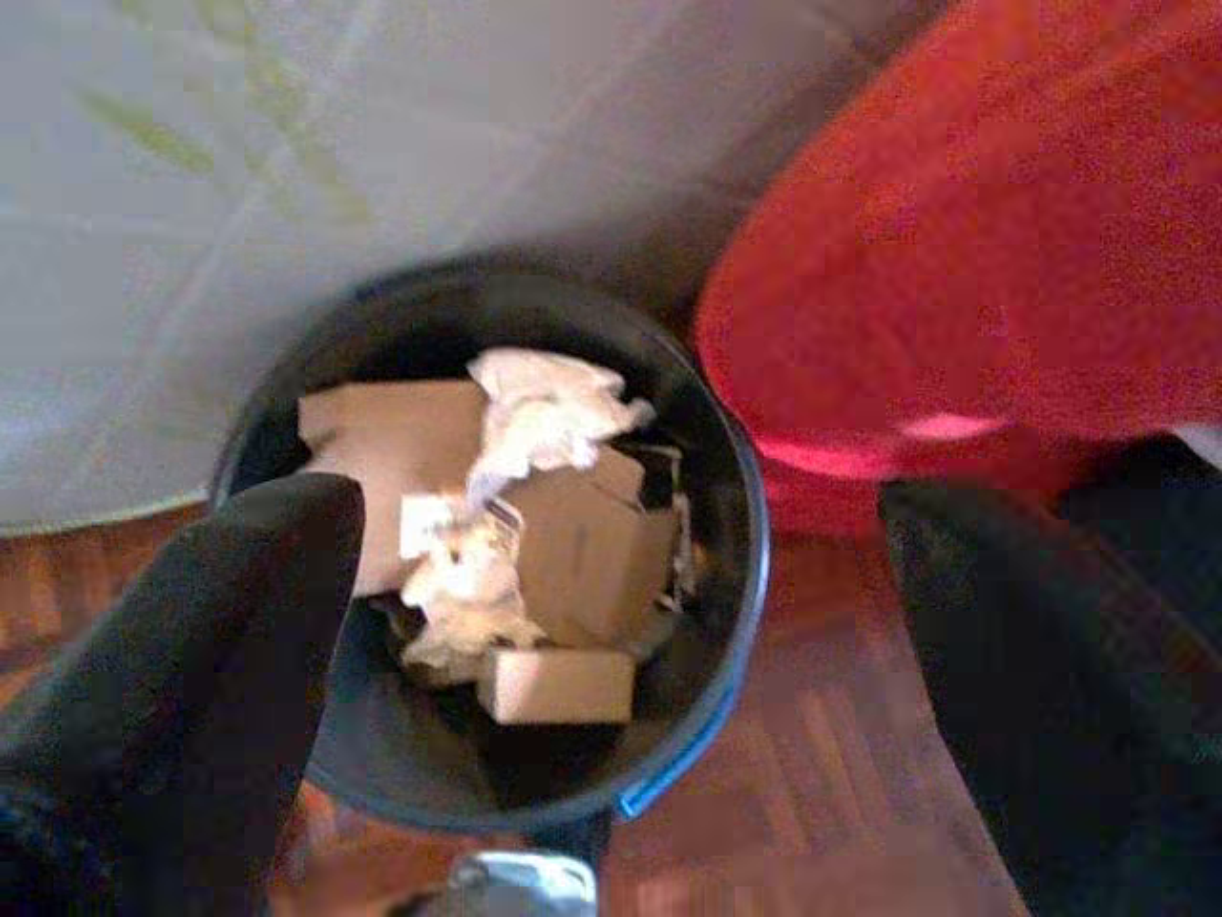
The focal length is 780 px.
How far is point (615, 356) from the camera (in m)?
0.476
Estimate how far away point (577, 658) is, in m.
0.461
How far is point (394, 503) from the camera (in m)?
0.492
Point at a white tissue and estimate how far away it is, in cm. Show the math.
Pixel: (554, 405)
Edge pixels: (521, 350), (563, 466)
Size in the image = √((563 - 521)² + (466 - 350)²) = 123 px
Physical size ≈ 7.6 cm
Depth = focal length · physical size / size in the image = 780 · 7.6 / 123 = 48.2 cm
